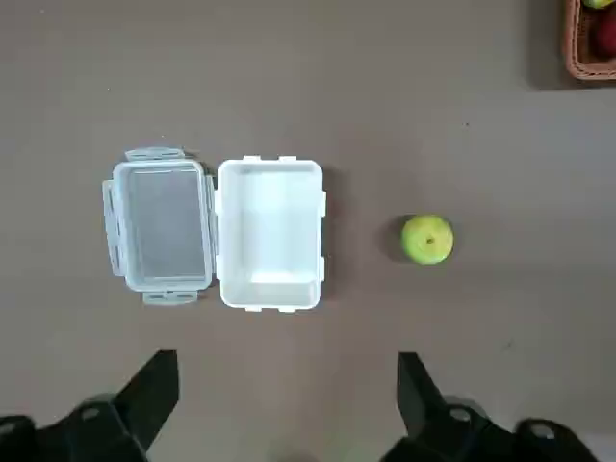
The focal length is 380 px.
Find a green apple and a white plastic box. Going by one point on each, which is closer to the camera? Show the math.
Green apple: pixel (426, 233), depth ≈ 57.6 cm
White plastic box: pixel (178, 231), depth ≈ 65.1 cm
Compare the depths: 57.6 < 65.1
Answer: green apple
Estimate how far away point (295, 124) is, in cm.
62.2
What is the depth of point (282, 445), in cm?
70.8
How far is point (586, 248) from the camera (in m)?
0.636
